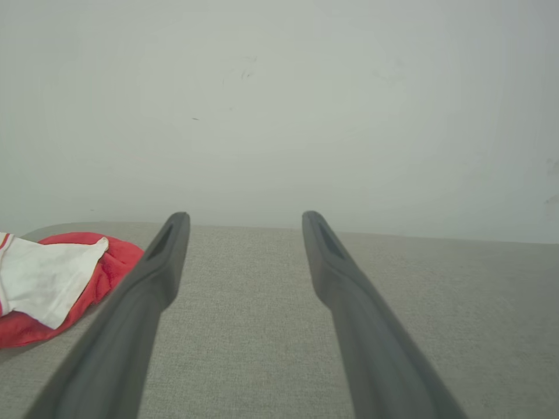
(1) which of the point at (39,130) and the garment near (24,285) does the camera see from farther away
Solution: The point at (39,130) sits farther back.
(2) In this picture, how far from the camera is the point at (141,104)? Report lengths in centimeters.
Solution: Close to 57.6 cm.
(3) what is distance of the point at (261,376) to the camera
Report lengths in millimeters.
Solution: Around 244 mm.
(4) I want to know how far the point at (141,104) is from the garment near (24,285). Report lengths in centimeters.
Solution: I'd say 44.3 cm.
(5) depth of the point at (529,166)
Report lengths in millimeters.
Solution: Roughly 680 mm from the viewpoint.
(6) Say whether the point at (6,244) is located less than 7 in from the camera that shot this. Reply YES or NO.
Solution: NO
